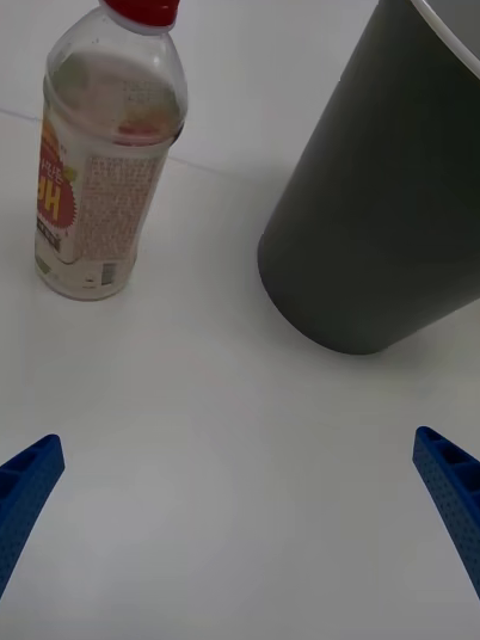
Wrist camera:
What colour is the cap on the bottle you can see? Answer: The bottle's cap is red.
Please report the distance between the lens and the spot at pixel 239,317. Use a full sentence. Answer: The camera depth at the spot at pixel 239,317 is 37.4 cm.
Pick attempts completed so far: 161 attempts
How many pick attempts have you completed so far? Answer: I have completed 161 pick attempts so far.
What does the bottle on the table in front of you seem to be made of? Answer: Clear plastic
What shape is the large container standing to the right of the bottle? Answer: A tapered cylinder
